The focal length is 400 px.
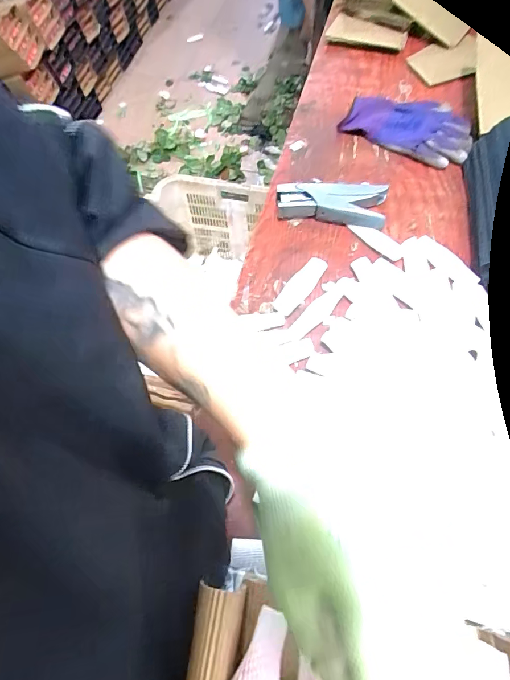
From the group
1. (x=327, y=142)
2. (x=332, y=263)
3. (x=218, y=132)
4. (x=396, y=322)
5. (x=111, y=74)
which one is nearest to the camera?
(x=396, y=322)

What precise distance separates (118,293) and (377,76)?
0.707m

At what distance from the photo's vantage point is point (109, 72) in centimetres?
224.1

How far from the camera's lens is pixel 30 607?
14.0 centimetres

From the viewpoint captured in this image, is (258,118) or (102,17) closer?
(102,17)

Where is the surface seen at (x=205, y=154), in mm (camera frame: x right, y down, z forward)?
(-228, -859, 1855)

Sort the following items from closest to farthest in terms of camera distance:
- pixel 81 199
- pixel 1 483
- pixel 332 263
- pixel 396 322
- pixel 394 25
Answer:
pixel 1 483, pixel 81 199, pixel 396 322, pixel 332 263, pixel 394 25

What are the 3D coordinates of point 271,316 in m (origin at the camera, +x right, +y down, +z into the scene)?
(0.020, -0.029, 0.485)

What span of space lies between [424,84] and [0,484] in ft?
2.790

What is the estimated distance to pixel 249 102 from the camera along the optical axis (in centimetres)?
202.5

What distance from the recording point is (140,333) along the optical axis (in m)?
0.232

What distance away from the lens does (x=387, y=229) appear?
1.782ft

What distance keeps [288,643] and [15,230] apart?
0.886 feet

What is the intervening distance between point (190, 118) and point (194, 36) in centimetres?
63.7

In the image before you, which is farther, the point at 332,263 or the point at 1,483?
the point at 332,263

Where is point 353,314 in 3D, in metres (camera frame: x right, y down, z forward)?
(0.116, -0.030, 0.471)

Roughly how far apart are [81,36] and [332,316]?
77.28 inches

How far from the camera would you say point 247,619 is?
0.255m

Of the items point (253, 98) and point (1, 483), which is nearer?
point (1, 483)

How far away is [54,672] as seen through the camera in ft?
0.492

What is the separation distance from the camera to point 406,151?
60.9 cm

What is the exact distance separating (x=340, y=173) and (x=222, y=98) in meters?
1.801

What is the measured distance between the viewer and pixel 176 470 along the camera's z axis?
269 mm
